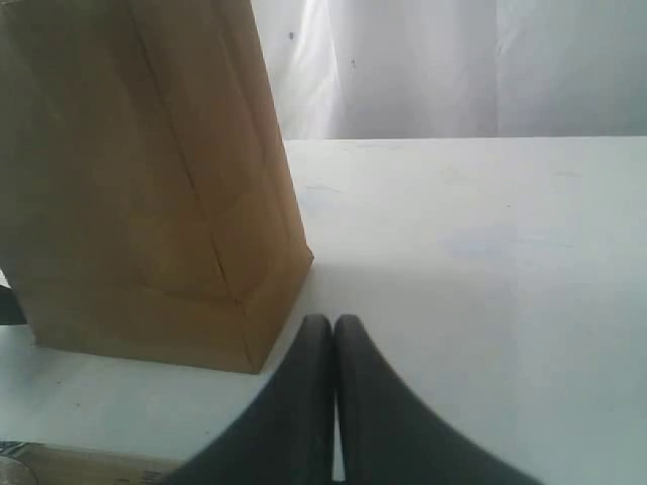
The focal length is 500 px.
Depth comparison of the spot at pixel column 499, row 144 and the spot at pixel column 115, row 249: the farther is the spot at pixel column 499, row 144.
The vector from the spot at pixel column 194, row 288 to the spot at pixel column 115, row 249 has a length of 2 inches.
The segment joining the spot at pixel column 510, row 449 and the spot at pixel column 348, row 313 has a length of 6 inches.
The direct distance between the spot at pixel column 499, row 144 and the spot at pixel column 81, row 85 works out to 21 inches.
